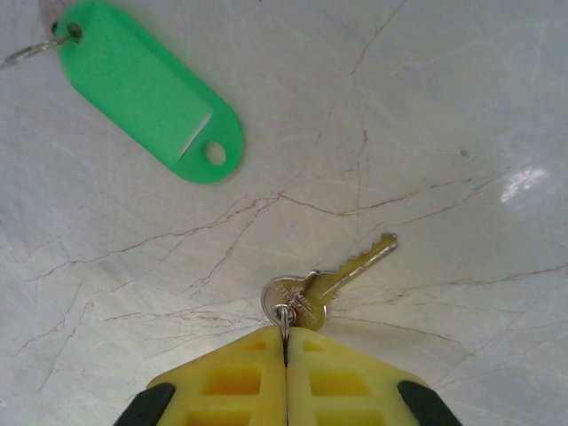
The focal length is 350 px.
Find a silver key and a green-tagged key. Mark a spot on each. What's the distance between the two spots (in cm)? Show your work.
Silver key: pixel (336, 276), depth ≈ 8.9 cm
Green-tagged key: pixel (152, 89), depth ≈ 7.5 cm
Offset in the image plane ≈ 6.0 cm
Depth offset = 8.9 - 7.5 = 1.4 cm
Total distance = sqrt(offset in the image plane^2 + depth offset^2) = sqrt(6.0^2 + 1.4^2) = 6.2 cm
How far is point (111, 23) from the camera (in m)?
0.073
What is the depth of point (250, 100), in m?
0.076
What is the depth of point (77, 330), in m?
0.129
